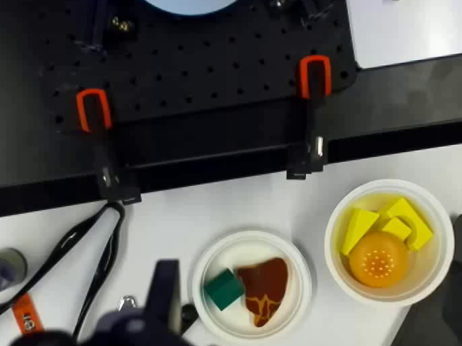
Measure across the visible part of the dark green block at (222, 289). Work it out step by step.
Physical size: about 4.1 cm
Edges: (211, 298), (237, 279)
Size in the image = sqrt((237 - 211)^2 + (298 - 279)^2) = 32 px
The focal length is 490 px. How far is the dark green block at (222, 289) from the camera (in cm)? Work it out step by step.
Distance = focal length * physical size / size in the image = 490 * 4.1 / 32 = 62.8 cm
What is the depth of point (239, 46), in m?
0.510
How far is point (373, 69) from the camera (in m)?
0.567
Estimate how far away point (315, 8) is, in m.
0.492
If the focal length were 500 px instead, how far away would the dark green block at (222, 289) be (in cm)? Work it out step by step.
Distance = focal length * physical size / size in the image = 500 * 4.1 / 32 = 64.1 cm
